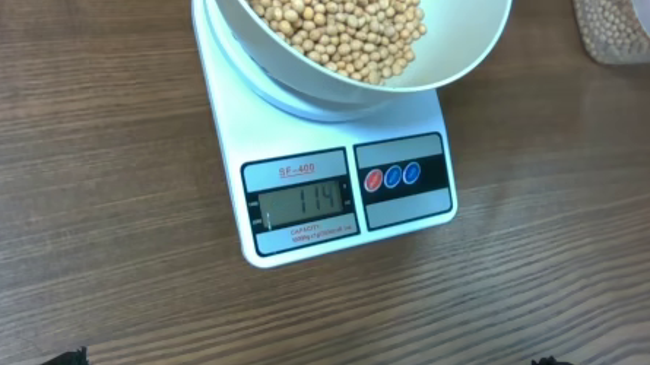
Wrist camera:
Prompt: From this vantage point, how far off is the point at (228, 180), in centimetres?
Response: approximately 27.2 cm

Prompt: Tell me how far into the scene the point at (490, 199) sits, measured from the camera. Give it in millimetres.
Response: approximately 357 mm

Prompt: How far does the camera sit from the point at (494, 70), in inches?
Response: approximately 15.0 in

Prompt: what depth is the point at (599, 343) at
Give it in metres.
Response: approximately 0.370 m

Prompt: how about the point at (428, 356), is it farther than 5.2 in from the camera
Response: yes

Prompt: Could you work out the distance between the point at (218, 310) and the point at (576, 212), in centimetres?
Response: approximately 29.6 cm

